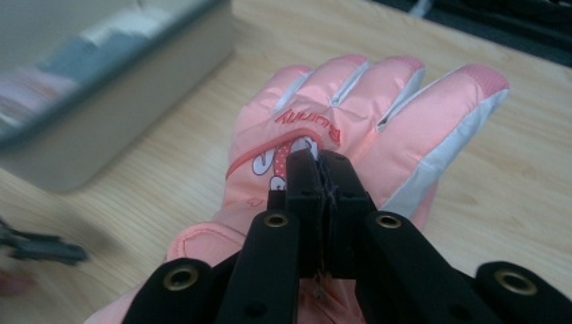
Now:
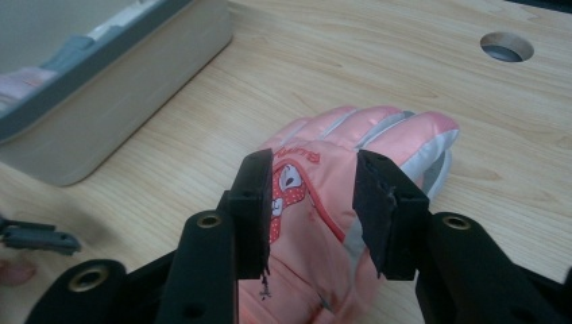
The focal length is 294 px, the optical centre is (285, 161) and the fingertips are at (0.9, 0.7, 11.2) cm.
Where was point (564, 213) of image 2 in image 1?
[529, 237]
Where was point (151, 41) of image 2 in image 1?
[163, 54]
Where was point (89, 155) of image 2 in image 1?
[92, 164]
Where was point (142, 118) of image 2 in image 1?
[143, 126]
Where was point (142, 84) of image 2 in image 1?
[149, 95]
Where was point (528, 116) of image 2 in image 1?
[500, 148]
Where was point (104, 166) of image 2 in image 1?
[105, 175]
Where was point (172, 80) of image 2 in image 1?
[176, 91]
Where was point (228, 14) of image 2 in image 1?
[232, 27]
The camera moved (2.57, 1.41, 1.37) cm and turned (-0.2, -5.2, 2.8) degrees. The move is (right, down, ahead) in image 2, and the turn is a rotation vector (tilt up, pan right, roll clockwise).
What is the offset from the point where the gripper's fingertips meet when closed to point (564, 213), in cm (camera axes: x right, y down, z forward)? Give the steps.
Same point in image 1: (529, 237)
Lens distortion: small
Without the rotation = (529, 237) rotated by (0.2, 5.2, -2.8) degrees = (581, 229)
Disparity in x = 581 − 564 = 17 px
Pixels from centre = 581 − 285 = 296 px
Depth = (focal length × move right − pixels from centre × move ahead) ÷ disparity = (294 × 2.57 − 296 × 1.37) ÷ 17 = (755.58 − 405.52) ÷ 17 = 350.06 ÷ 17 = 20.6 cm
Right of the camera ≈ 19.7 cm
Down from the camera ≈ 3.7 cm
From the fingertips = (right, down, depth) − fingertips = (19.7, 3.7, 20.6) − (0.9, 0.7, 11.2) = (18.8, 3.0, 9.4) cm
Would the fingertips close on that exact spot? no
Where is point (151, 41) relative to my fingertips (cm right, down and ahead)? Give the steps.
Same point in image 1: (163, 54)
Lens distortion: small
Without the rotation = (163, 54) rotated by (0.2, 5.2, -2.8) degrees = (188, 62)
Disparity in x = 188 − 151 = 37 px
Pixels from centre = 188 − 285 = -97 px
Depth = (focal length × move right − pixels from centre × move ahead) ÷ disparity = (294 × 2.57 − (-97) × 1.37) ÷ 37 = (755.58 − (-132.89)) ÷ 37 = 888.47 ÷ 37 = 24.0 cm
Right of the camera = (x − centre x) × depth ÷ focal length = (151 − 285) × 24.0 ÷ 294 = -10.9 cm
Down from the camera = (y − centre y) × depth ÷ focal length = (41 − 161) × 24.0 ÷ 294 = -9.8 cm
From the fingertips = (right, down, depth) − fingertips = (-10.9, -9.8, 24.0) − (0.9, 0.7, 11.2) = (-11.8, -10.5, 12.8) cm
Would the fingertips close on that exact spot? no
